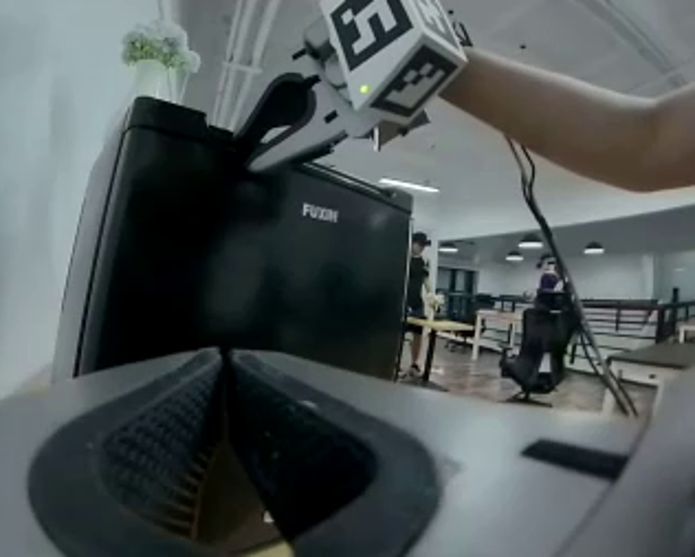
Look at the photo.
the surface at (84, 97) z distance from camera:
53.0 cm
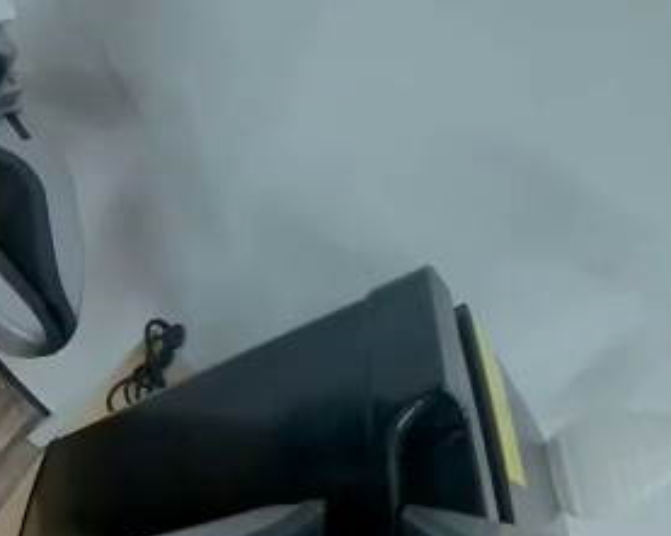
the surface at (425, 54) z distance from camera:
34.1 cm
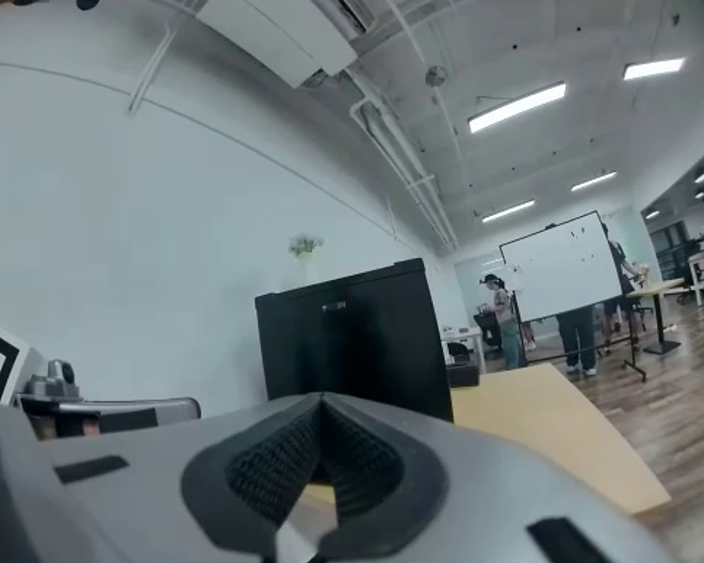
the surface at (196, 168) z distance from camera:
73.4 cm
